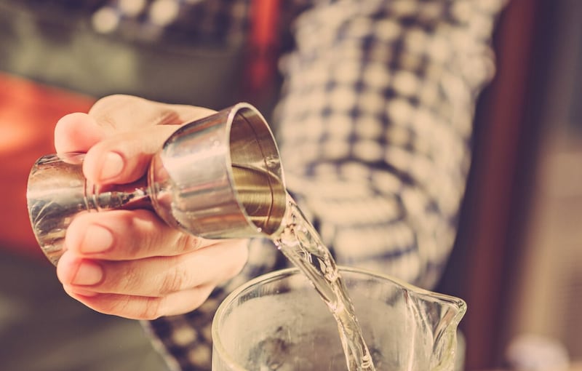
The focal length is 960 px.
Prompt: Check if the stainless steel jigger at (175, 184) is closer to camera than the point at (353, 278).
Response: yes

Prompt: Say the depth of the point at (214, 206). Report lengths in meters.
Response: 0.291 meters

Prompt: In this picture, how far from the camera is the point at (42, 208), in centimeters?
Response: 30.2 centimeters

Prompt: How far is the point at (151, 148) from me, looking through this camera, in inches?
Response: 12.0 inches

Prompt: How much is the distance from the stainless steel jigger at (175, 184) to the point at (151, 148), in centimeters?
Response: 1.8 centimeters

